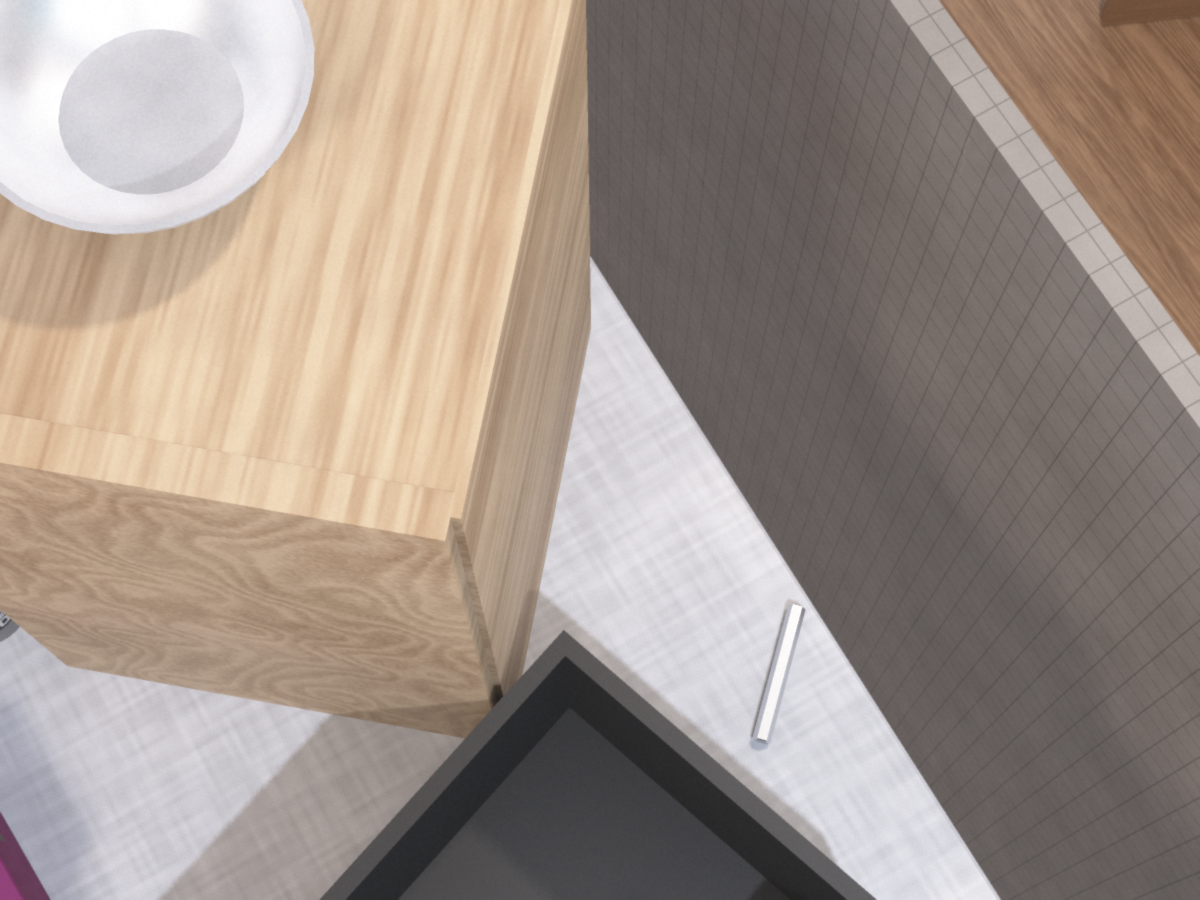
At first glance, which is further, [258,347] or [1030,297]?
[1030,297]

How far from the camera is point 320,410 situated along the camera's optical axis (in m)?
0.652

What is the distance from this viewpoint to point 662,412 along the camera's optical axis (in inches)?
41.05

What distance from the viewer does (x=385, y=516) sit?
640 millimetres

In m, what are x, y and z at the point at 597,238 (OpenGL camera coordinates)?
(-0.002, 0.191, -1.789)

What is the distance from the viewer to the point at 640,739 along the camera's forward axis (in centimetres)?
90.9

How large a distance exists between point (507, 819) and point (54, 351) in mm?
403

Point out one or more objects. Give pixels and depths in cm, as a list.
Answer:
- bowl (146, 106): 68.4 cm

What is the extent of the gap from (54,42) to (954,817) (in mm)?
1185

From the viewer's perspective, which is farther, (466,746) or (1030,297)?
(1030,297)

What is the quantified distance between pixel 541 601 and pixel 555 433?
0.106 m

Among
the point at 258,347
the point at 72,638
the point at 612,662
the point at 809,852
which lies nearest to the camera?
the point at 258,347

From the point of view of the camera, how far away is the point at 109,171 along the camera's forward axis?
67.6 cm

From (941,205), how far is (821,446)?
45.6cm

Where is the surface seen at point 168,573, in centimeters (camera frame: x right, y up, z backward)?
(-16.5, -4.7, -75.6)

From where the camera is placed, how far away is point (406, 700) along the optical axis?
36.14 inches

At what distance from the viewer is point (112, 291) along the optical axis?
66.6 cm

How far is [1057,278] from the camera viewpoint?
937 millimetres
